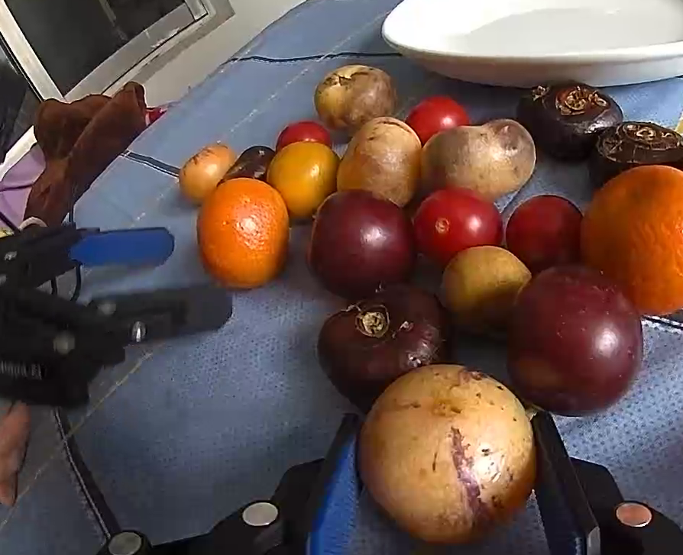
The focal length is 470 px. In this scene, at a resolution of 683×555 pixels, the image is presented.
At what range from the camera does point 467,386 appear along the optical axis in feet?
0.33

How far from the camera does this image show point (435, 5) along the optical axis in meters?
0.32

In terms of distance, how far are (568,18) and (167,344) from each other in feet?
1.06

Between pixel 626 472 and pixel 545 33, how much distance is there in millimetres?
276

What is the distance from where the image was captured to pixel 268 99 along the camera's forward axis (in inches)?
15.03

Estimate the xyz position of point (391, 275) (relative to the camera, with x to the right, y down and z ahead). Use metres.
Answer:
(0.017, -0.001, 0.160)

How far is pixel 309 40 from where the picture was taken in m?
0.46

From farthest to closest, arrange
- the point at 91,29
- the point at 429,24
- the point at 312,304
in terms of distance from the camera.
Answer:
1. the point at 91,29
2. the point at 429,24
3. the point at 312,304

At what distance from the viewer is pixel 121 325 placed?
14.1 centimetres

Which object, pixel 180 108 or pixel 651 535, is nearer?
pixel 651 535

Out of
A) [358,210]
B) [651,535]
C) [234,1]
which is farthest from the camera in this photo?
[234,1]

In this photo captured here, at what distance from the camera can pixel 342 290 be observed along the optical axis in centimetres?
16.5

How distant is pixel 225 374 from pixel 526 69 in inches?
7.20

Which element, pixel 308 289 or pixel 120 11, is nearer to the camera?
pixel 308 289

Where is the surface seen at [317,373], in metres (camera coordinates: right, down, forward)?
(-0.009, 0.033, 0.160)

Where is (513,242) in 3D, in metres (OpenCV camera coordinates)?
(0.054, -0.012, 0.144)

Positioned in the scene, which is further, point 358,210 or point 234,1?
point 234,1

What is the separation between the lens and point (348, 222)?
0.524ft

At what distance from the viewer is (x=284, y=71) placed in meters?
0.42

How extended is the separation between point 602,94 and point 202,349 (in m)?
0.21

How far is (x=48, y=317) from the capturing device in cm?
13.1

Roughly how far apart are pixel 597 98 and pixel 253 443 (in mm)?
193

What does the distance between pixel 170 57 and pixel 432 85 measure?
1.26 m
